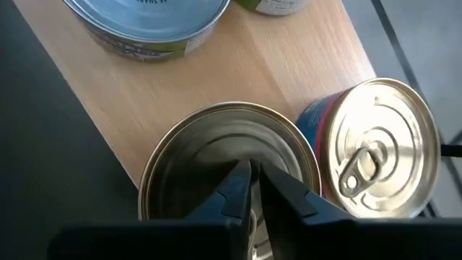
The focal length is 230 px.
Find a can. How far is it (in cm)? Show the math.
Pixel: (234, 131)
Endpoints: (145, 170), (306, 142)
Size in pixels = sqrt((306 - 145)^2 + (170 - 142)^2) = 163 px
Actual size: about 7.3 cm
Depth = focal length * actual size / size in pixels = 230 * 7.3 / 163 = 10.3 cm
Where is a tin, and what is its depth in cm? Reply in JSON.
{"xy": [151, 29], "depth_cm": 10.6}
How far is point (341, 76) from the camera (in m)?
0.175
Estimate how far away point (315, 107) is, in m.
0.149
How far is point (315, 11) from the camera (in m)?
0.169
